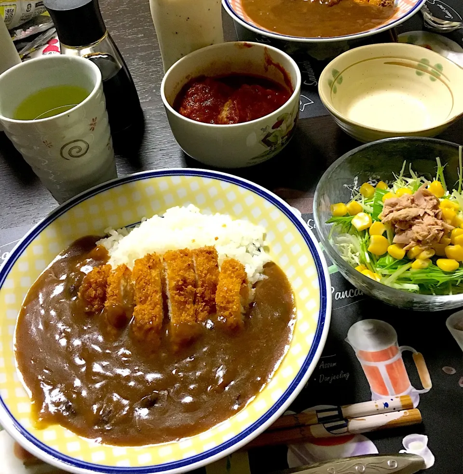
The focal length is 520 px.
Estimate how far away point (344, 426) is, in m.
0.34
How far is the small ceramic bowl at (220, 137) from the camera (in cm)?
46.3
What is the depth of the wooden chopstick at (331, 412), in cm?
35.0
